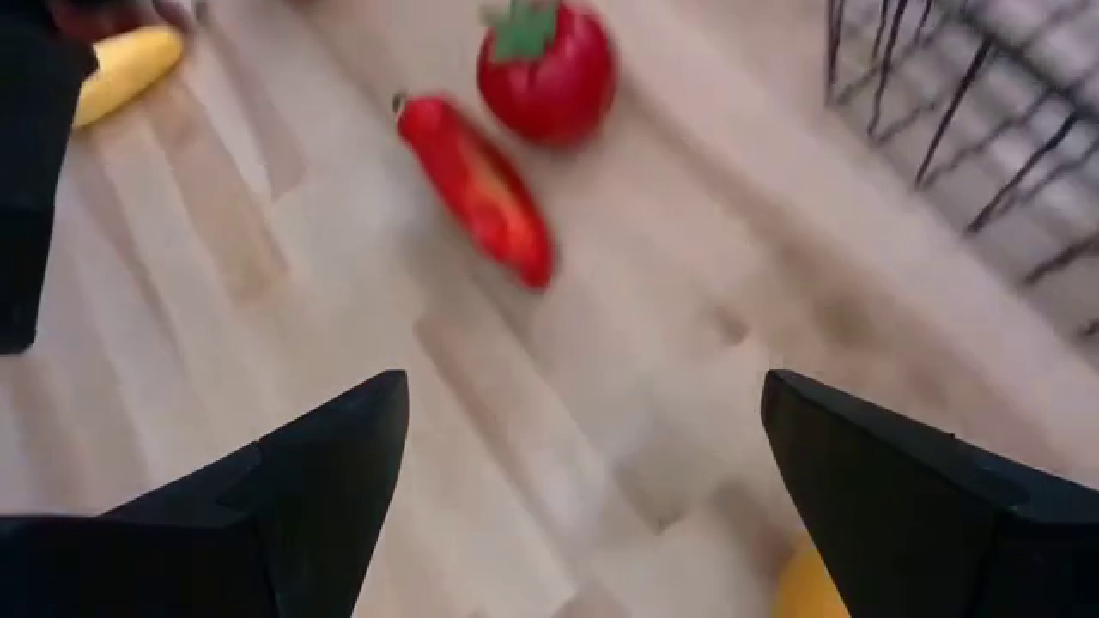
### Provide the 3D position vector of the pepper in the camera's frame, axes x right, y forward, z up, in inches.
(-1.2, 10.7, 2.2)

